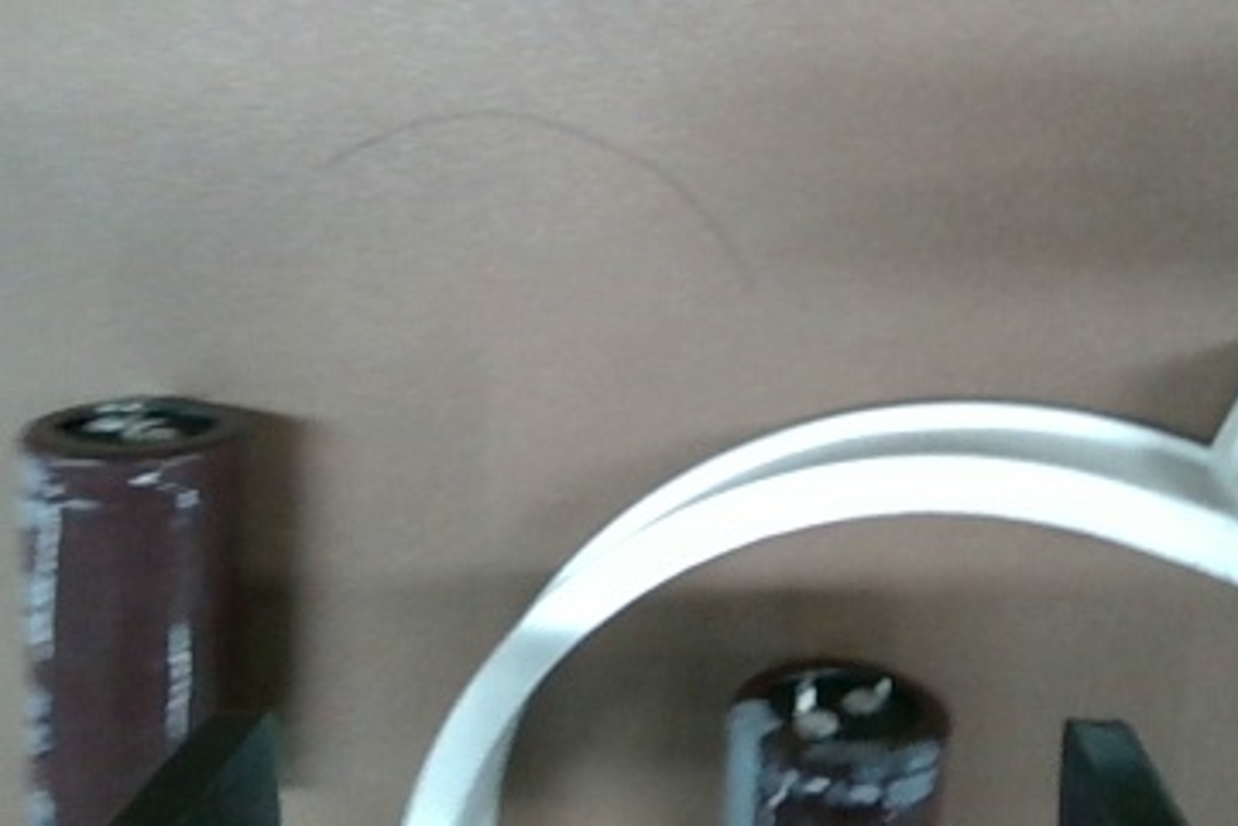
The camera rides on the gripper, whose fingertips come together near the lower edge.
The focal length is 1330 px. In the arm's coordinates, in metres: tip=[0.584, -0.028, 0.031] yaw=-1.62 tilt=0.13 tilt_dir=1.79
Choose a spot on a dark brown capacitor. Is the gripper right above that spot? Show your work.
Dark brown capacitor: at (835, 745)
Going straight down, the gripper lands at: (713, 671)
Offset right in the image ≈ 0.020 m
Offset up in the image ≈ 0.001 m
Image right, in the arm's axes = (cos(yaw), sin(yaw)) = (cos(-1.62), sin(-1.62)) = (-0.049, -0.999)
Image up, in the arm's axes = (-sin(yaw), cos(yaw)) = (0.999, -0.049)
Move = offset right × image right + offset up × image up = 0.020 × (-0.049, -0.999) + 0.001 × (0.999, -0.049) = (0.000, -0.020) m
Target = tip + move = (0.584, -0.028) + (0.000, -0.020) = (0.584, -0.048) m
Distance to move = √(0.000² + (-0.020)²) = 0.02000 m
Lined up (within 0.02 m)? 0.02000 ≥ 0.02, so no
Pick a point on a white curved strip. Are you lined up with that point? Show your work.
White curved strip: at (1232, 505)
Going straight down, the gripper lands at: (713, 671)
Offset right in the image ≈ 0.069 m
Offset up in the image ≈ 0.033 m
Image right, in the arm's axes = (cos(yaw), sin(yaw)) = (cos(-1.62), sin(-1.62)) = (-0.049, -0.999)
Image up, in the arm's axes = (-sin(yaw), cos(yaw)) = (0.999, -0.049)
Move = offset right × image right + offset up × image up = 0.069 × (-0.049, -0.999) + 0.033 × (0.999, -0.049) = (0.030, -0.071) m
Target = tip + move = (0.584, -0.028) + (0.030, -0.071) = (0.614, -0.099) m
Distance to move = √(0.030² + (-0.071)²) = 0.077 m
Lined up (within 0.02 m)? 0.077 ≥ 0.02, so no
